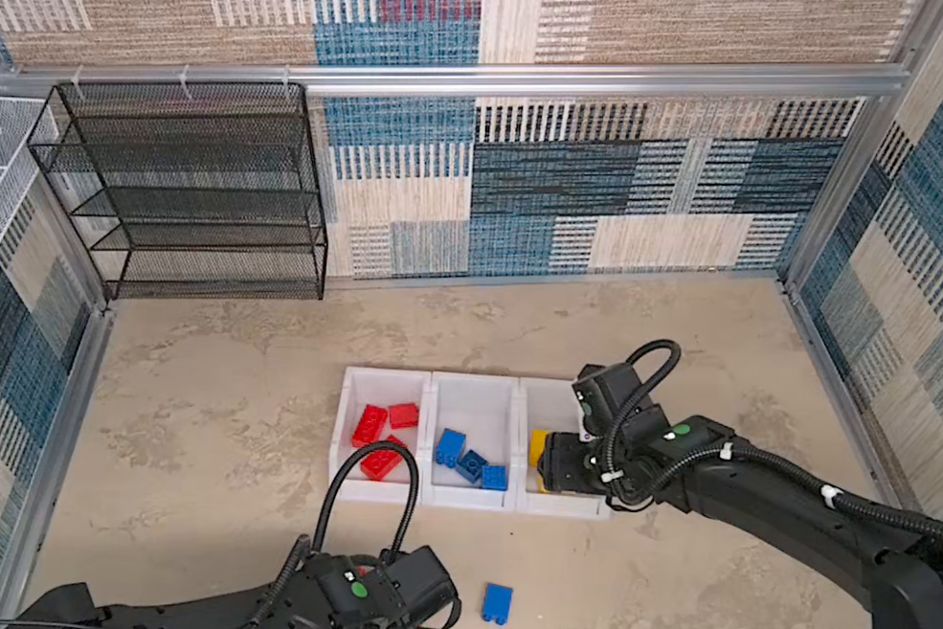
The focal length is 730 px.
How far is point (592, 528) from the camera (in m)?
0.945
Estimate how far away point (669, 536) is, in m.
0.943
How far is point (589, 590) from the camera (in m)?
0.893
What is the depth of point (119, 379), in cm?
111.1
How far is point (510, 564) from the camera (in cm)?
94.0
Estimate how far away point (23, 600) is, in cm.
92.1
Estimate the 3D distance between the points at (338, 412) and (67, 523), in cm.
38.9
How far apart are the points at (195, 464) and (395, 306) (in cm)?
40.6
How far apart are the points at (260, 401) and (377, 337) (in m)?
0.210
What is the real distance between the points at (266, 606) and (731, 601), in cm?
61.3
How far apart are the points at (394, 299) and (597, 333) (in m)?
0.337
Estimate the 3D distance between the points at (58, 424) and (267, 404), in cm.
33.6
